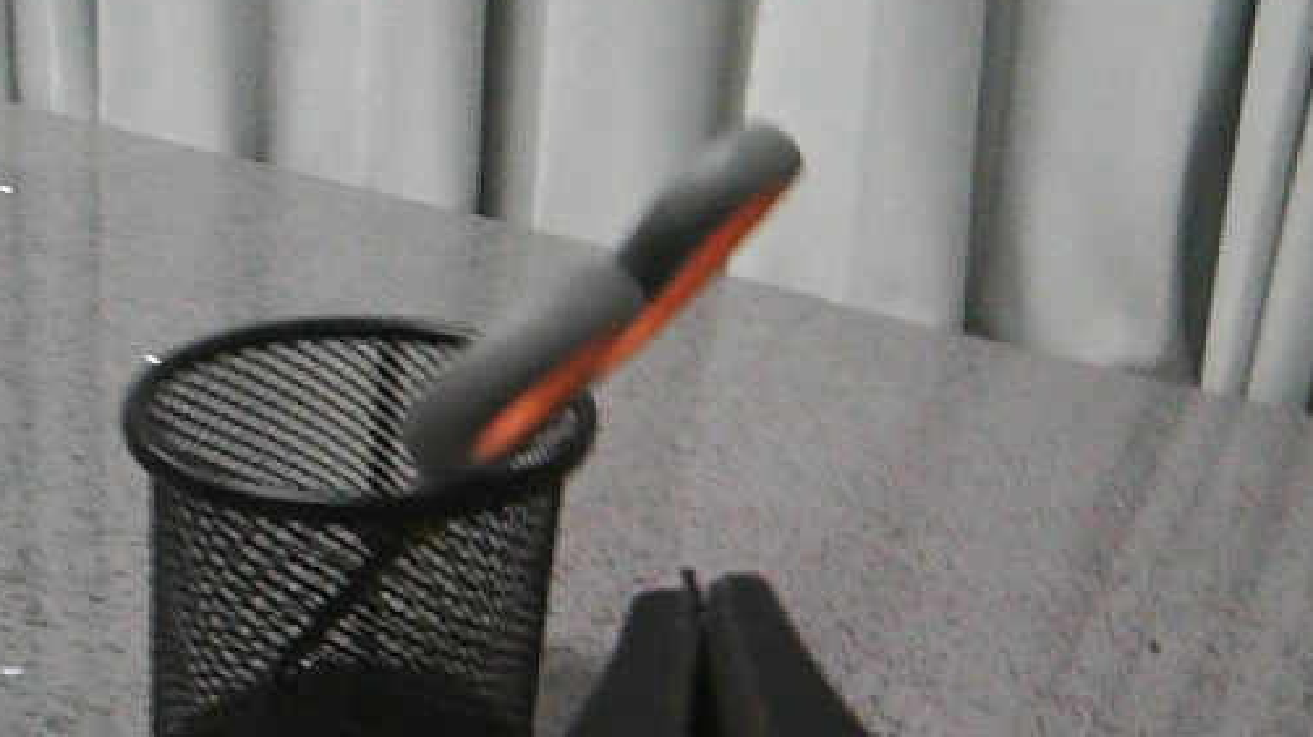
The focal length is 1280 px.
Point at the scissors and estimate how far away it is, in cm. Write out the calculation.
Position in the image: (576, 333)
Edges: (417, 464), (794, 145)
Size in pixels = sqrt((794 - 417)^2 + (464 - 145)^2) = 494 px
Physical size: about 7.3 cm
Distance from the camera = focal length * physical size / size in pixels = 1280 * 7.3 / 494 = 18.9 cm
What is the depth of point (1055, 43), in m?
0.651
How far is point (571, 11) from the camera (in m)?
0.686
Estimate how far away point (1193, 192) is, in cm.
65.0
